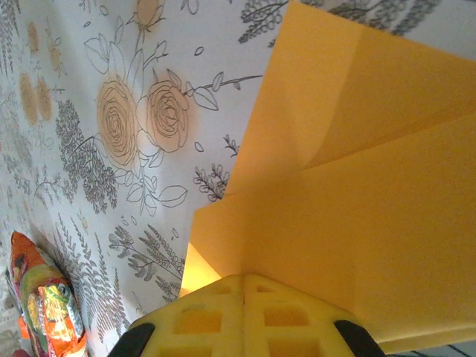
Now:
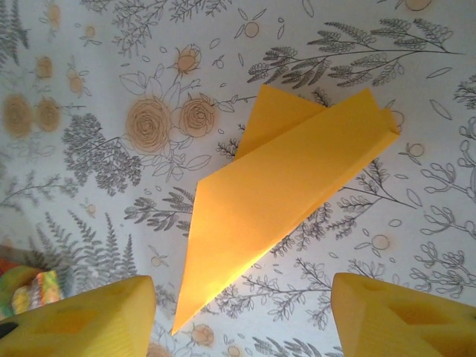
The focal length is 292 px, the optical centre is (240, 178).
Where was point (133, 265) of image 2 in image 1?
[122, 307]
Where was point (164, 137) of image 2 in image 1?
[133, 144]
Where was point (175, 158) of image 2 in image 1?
[146, 181]
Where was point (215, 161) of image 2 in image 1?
[193, 200]
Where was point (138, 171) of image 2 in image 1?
[114, 189]
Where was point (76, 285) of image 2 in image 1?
[86, 300]
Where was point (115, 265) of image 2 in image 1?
[108, 298]
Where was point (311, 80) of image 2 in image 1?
[399, 24]
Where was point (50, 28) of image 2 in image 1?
out of view
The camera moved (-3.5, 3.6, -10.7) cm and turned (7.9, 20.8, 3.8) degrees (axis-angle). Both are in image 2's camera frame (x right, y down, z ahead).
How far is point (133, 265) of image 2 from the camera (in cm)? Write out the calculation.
Match in image 1: (122, 307)
Lens distortion: small
Corrected for the turn = (122, 307) rotated by (-7.9, -20.8, -3.8) degrees = (-36, 419)
Parallax in x = -36 - 133 = -169 px
Pixels from centre = -36 - 240 = -276 px
Depth = (focal length * move right - pixels from centre * move ahead) / parallax = (292 * (-3.5) - (-276) * (-10.7)) / (-169) = (-1022 - 2953.2) / (-169) = -3975.2 / (-169) = 23.5 cm
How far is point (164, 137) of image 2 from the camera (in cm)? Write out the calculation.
Match in image 1: (133, 144)
Lens distortion: small
Corrected for the turn = (133, 144) rotated by (-7.9, -20.8, -3.8) degrees = (-13, 195)
Parallax in x = -13 - 164 = -177 px
Pixels from centre = -13 - 240 = -253 px
Depth = (focal length * move right - pixels from centre * move ahead) / parallax = (292 * (-3.5) - (-253) * (-10.7)) / (-177) = (-1022 - 2707.1) / (-177) = -3729.1 / (-177) = 21.1 cm
